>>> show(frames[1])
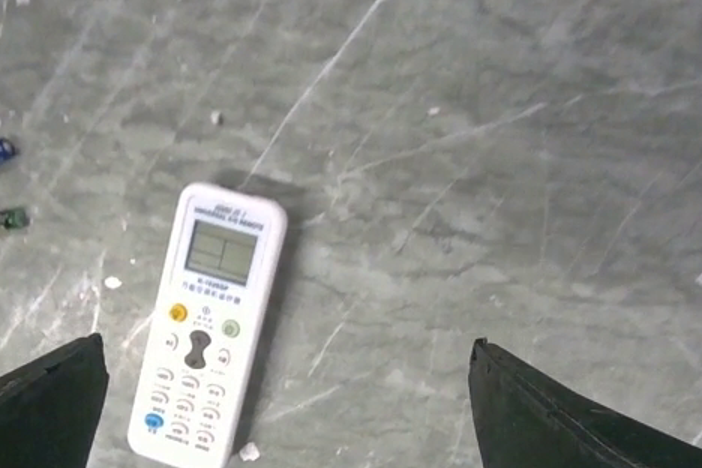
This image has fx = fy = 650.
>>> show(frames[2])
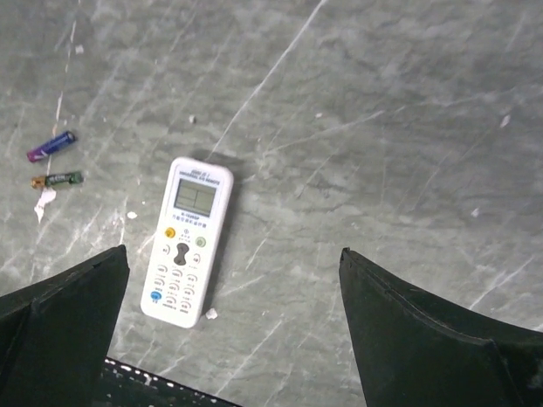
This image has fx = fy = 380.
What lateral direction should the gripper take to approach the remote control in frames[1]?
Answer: left
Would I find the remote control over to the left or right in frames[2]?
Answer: left
